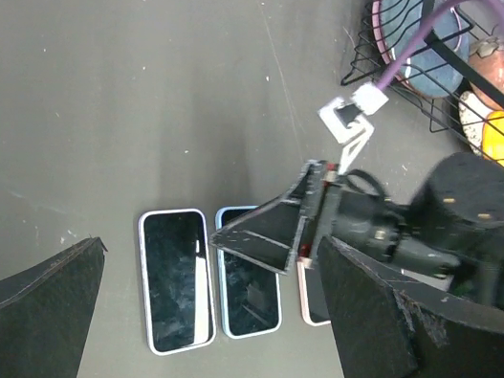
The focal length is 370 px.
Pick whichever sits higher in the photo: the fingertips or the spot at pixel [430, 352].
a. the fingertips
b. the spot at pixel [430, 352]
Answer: a
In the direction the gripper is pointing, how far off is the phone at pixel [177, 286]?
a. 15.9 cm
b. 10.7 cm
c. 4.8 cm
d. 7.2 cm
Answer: b
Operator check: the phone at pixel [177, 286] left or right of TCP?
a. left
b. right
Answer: a
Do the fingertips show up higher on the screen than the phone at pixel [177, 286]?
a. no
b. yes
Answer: b
